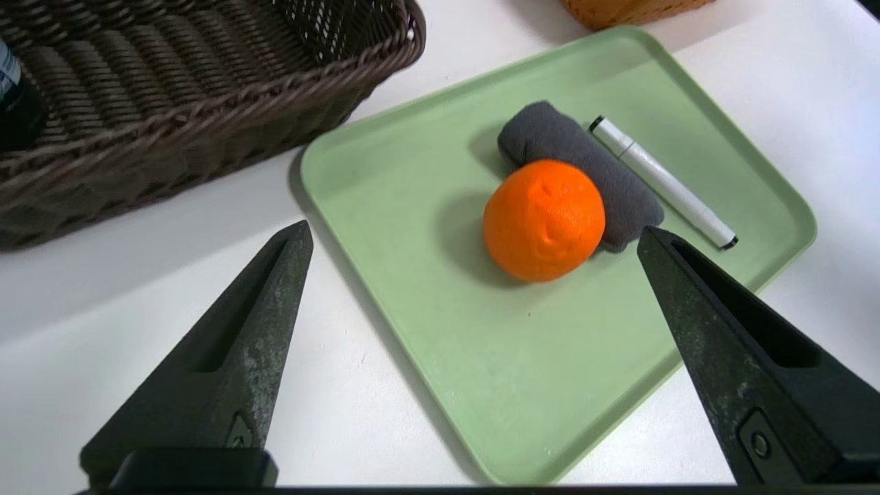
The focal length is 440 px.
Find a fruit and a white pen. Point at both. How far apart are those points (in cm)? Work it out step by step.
Fruit: at (545, 210), depth: about 25.4 cm
White pen: at (621, 145), depth: about 36.8 cm
Gap in the image plane: about 11.2 cm
Depth gap = 36.8 - 25.4 = 11.4 cm
Total distance = sqrt(gap in the image plane^2 + depth gap^2) = sqrt(11.2^2 + 11.4^2) = 16.0 cm
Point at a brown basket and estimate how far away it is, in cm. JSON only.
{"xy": [190, 84], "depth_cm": 30.4}
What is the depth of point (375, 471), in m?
0.247
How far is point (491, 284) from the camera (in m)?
0.307
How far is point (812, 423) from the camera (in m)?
0.065
